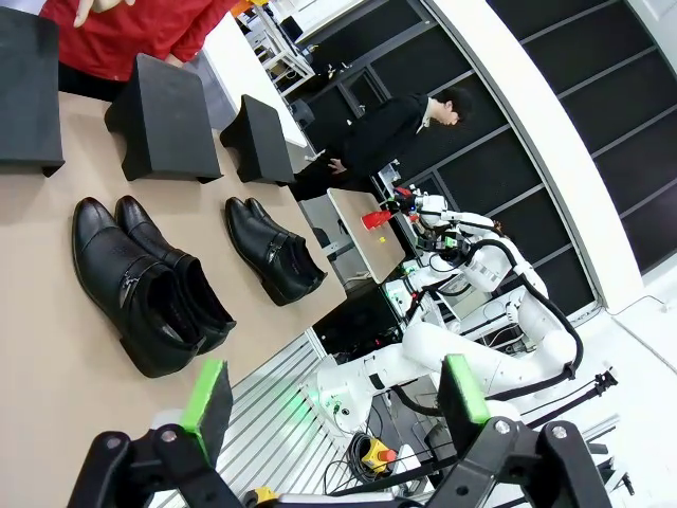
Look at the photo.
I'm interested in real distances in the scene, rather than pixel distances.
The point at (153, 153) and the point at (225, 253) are 0.26 m apart.
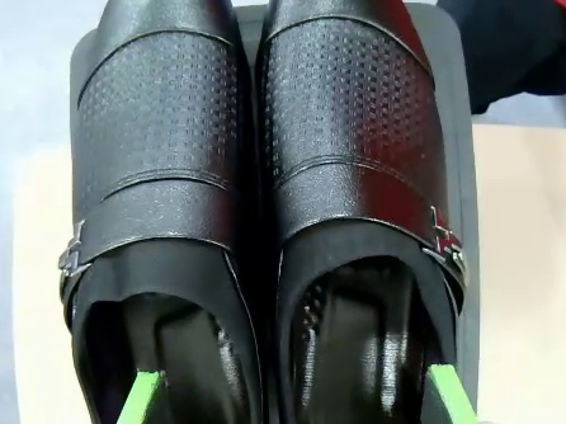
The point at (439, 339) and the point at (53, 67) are 1.58 m apart.
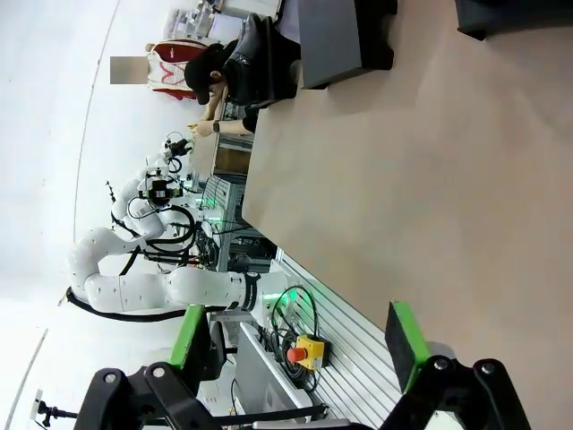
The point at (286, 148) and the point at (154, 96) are 4.06 m apart.
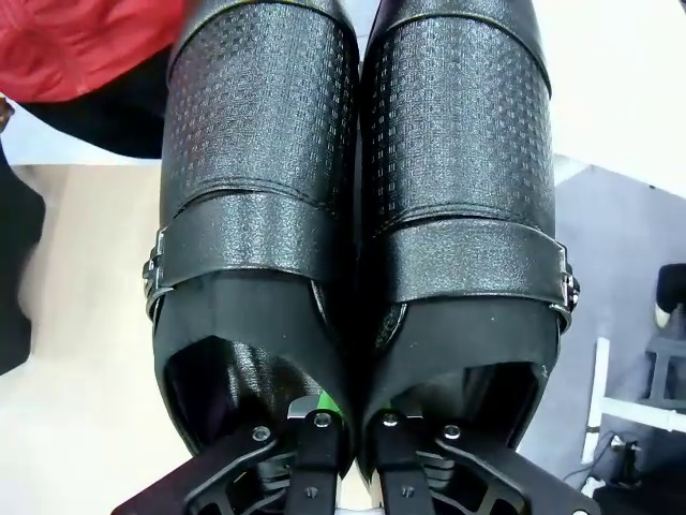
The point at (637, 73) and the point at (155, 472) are 0.76 m apart.
